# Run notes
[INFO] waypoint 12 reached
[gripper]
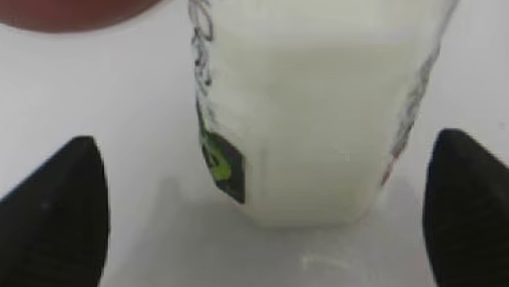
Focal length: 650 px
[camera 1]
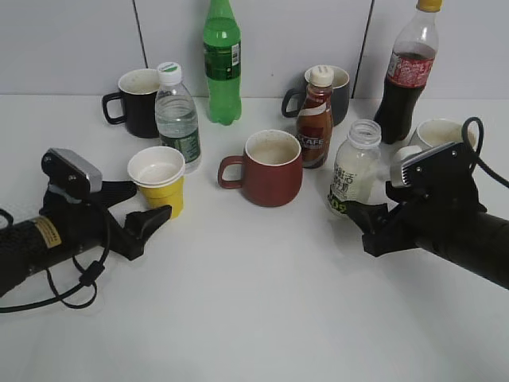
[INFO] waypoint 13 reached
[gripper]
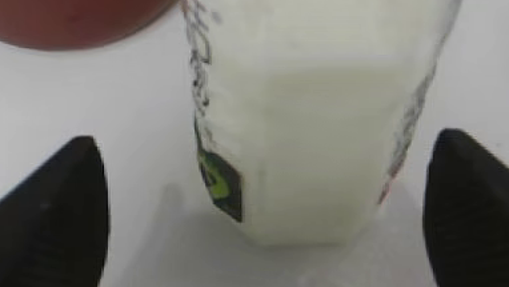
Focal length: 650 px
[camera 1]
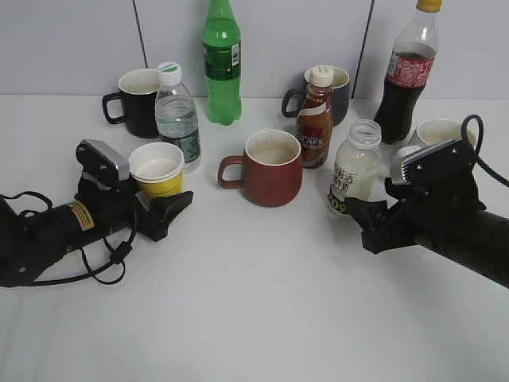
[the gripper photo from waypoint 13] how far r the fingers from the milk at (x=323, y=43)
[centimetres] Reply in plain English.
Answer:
Straight-line range from the fingertips to the milk at (x=323, y=43): 3.1 cm.
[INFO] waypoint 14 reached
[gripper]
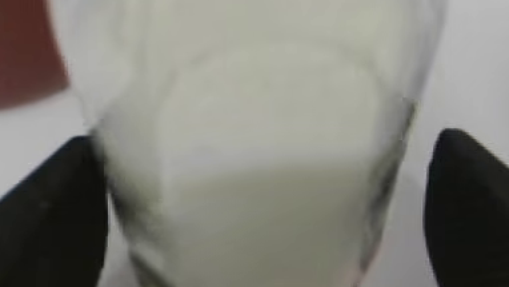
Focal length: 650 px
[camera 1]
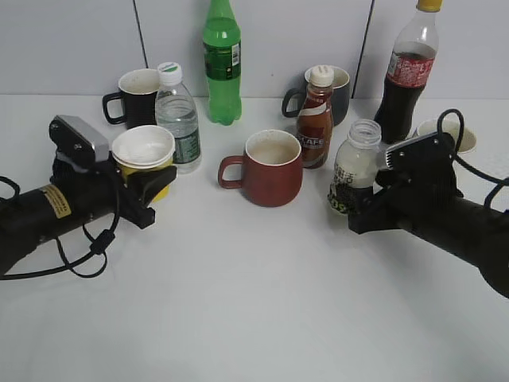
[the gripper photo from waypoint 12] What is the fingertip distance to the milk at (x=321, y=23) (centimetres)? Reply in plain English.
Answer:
Measured from the fingertips, the milk at (x=321, y=23) is 3.4 cm away.
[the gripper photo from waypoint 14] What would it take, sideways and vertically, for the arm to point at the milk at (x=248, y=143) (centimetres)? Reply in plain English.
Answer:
Lining up the fingers on the milk at (x=248, y=143) means moving them 0.3 cm left and 2.7 cm up.
